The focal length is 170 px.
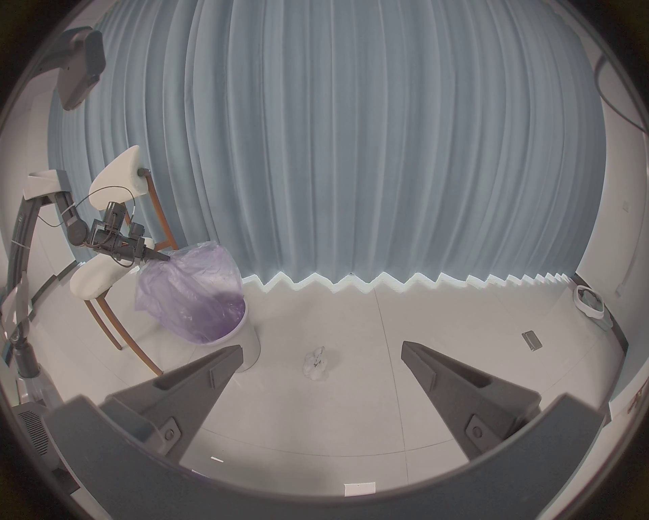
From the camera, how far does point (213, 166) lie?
636mm

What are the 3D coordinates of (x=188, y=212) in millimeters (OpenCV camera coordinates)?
(-723, -261, 762)

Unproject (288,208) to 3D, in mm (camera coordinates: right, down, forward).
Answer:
(-154, -226, 716)

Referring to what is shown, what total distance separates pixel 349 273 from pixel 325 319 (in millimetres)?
306

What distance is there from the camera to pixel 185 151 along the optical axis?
24.04 inches

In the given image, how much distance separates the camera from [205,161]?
2.002 feet

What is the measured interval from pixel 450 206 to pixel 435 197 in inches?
4.41

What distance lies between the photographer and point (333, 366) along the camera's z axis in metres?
0.57

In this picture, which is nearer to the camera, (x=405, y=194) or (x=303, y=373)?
(x=303, y=373)

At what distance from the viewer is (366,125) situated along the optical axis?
56.6 cm

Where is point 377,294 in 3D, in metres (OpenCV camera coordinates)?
(0.277, 0.172, 0.879)

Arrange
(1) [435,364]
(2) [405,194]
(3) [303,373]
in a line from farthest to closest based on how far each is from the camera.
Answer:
1. (2) [405,194]
2. (3) [303,373]
3. (1) [435,364]

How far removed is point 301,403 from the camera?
45.5cm

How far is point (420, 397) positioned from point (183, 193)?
133.9cm

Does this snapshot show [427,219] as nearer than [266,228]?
Yes

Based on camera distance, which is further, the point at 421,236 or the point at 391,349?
the point at 421,236

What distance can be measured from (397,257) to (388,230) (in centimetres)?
15.8

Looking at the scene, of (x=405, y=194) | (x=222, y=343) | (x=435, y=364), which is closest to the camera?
(x=435, y=364)

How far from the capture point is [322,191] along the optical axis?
71.6cm

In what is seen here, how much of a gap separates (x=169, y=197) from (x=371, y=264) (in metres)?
1.15

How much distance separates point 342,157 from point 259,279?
0.73m

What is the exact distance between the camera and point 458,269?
34.23 inches

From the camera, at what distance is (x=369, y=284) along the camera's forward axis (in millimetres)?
948
